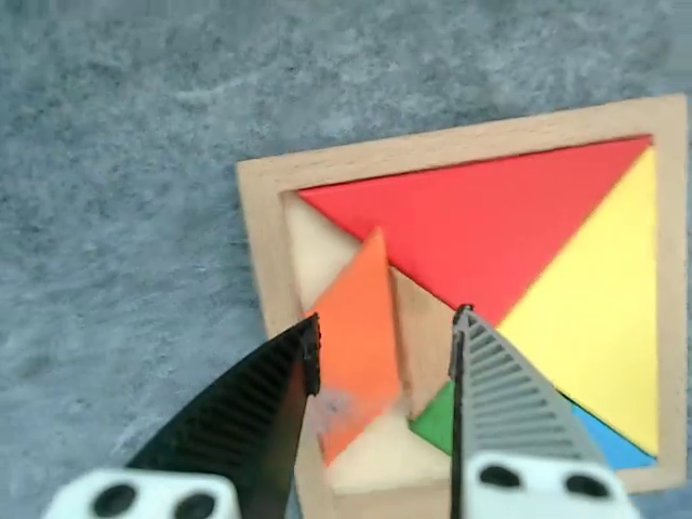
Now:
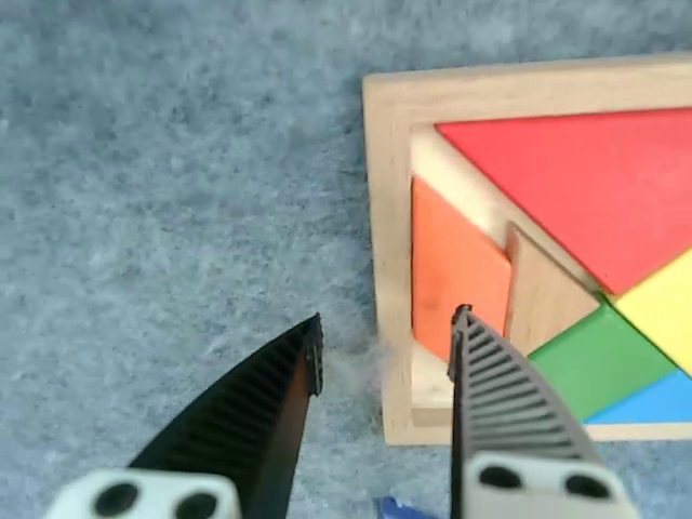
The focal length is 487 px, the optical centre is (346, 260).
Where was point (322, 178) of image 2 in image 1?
[217, 252]
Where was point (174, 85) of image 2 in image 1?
[89, 183]
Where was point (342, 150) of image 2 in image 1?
[231, 225]
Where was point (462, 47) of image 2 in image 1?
[315, 136]
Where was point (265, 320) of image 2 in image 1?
[176, 404]
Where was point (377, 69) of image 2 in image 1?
[251, 157]
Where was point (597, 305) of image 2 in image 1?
hidden
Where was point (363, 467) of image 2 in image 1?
out of view
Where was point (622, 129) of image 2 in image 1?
[446, 181]
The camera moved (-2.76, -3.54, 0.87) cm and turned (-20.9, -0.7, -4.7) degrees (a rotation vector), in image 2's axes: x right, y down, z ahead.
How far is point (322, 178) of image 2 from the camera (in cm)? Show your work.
Same point in image 1: (217, 252)
Lens distortion: small
Without the rotation = (217, 252) rotated by (20.9, 0.7, 4.7) degrees = (222, 54)
Disparity in y = 54 − 178 = -124 px
Pixels from centre = 54 − 260 = -206 px
Depth = (focal length × move down − pixels from centre × move ahead) / disparity = (487 × (-3.54) − (-206) × 0.87) / (-124) = (-1723.98 − (-179.22)) / (-124) = -1544.76 / (-124) = 12.5 cm
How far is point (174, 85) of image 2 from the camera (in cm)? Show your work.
Same point in image 1: (89, 183)
Lens distortion: small
Without the rotation = (89, 183) rotated by (20.9, 0.7, 4.7) degrees = (75, -44)
Disparity in y = -44 − 85 = -129 px
Pixels from centre = -44 − 260 = -304 px
Depth = (focal length × move down − pixels from centre × move ahead) / disparity = (487 × (-3.54) − (-304) × 0.87) / (-129) = (-1723.98 − (-264.48)) / (-129) = -1459.5 / (-129) = 11.3 cm
